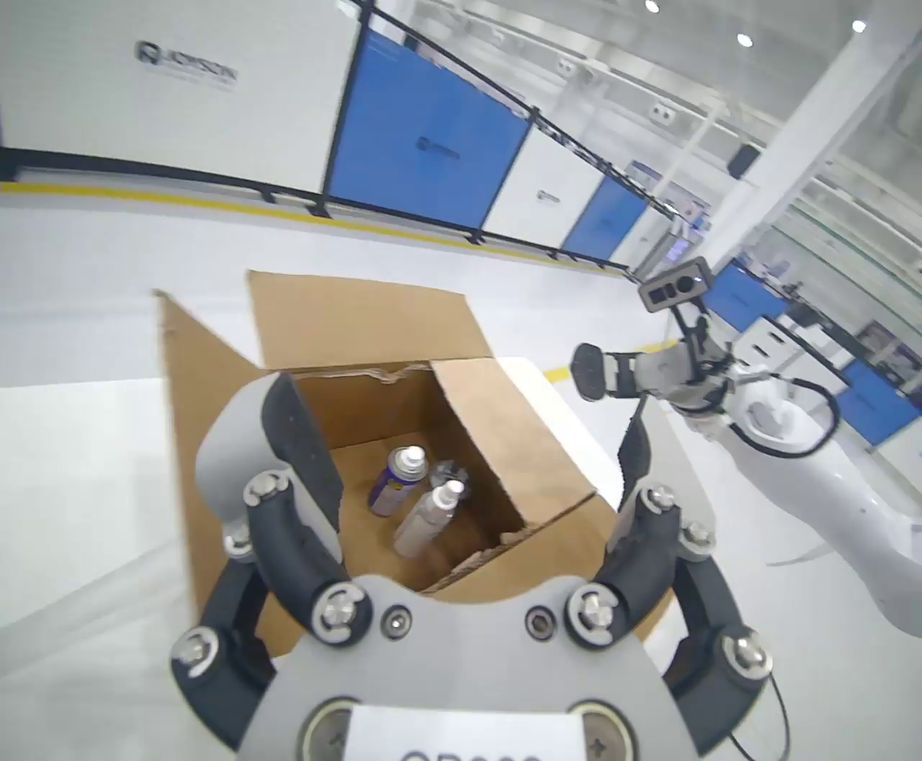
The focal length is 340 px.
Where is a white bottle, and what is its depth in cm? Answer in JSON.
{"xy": [433, 511], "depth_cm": 36.0}
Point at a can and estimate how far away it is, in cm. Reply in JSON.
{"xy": [405, 468], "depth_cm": 38.2}
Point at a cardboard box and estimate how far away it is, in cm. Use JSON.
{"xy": [392, 365], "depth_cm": 40.2}
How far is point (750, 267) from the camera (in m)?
4.666
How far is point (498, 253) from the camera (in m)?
3.216
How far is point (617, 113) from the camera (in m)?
5.095
